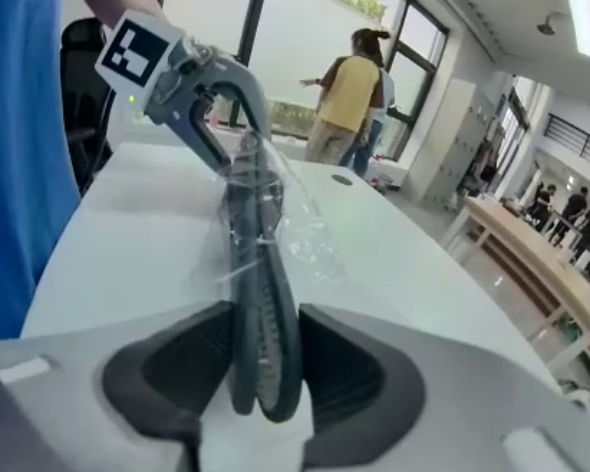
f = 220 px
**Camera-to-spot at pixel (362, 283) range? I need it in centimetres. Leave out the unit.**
27

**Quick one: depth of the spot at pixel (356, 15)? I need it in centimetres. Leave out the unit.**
161

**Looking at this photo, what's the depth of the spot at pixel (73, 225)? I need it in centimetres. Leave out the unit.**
16

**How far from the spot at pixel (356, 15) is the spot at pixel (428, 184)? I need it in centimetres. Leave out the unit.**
237

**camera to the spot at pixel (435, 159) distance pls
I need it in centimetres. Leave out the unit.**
264

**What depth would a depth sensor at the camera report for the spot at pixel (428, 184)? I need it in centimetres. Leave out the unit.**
279

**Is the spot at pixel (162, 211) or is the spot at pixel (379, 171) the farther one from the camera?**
spot at pixel (379, 171)

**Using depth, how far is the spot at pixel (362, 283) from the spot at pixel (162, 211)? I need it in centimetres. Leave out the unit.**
26

